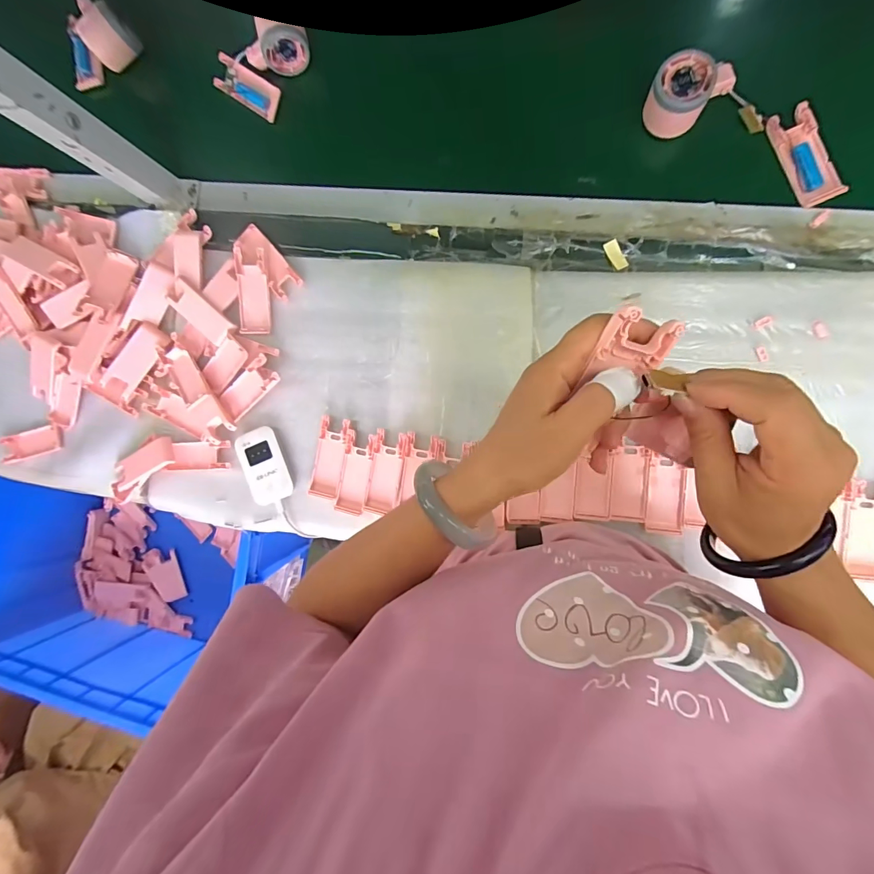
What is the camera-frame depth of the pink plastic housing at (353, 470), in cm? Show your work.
Edges: (370, 435), (355, 515)
True size across the line of sight ≈ 10.3 cm
Size in pixels = √((370 − 355)² + (515 − 435)²) = 81 px
Focal length ≈ 430 px
Depth = focal length × true size ÷ size in pixels = 430 × 10.3 ÷ 81 = 54.7 cm
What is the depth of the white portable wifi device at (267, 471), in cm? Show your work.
Edges: (250, 431), (278, 504)
True size across the line of sight ≈ 10.2 cm
Size in pixels = √((278 − 250)² + (504 − 431)²) = 78 px
Depth = focal length × true size ÷ size in pixels = 430 × 10.2 ÷ 78 = 56.2 cm
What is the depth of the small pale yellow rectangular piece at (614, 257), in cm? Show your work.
Edges: (607, 241), (624, 271)
True size across the line of sight ≈ 4.0 cm
Size in pixels = √((624 − 607)² + (271 − 241)²) = 34 px
Depth = focal length × true size ÷ size in pixels = 430 × 4.0 ÷ 34 = 50.6 cm
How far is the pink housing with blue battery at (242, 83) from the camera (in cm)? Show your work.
Edges: (217, 56), (280, 98)
True size across the line of sight ≈ 10.0 cm
Size in pixels = √((280 − 217)² + (98 − 56)²) = 76 px
Depth = focal length × true size ÷ size in pixels = 430 × 10.0 ÷ 76 = 56.6 cm
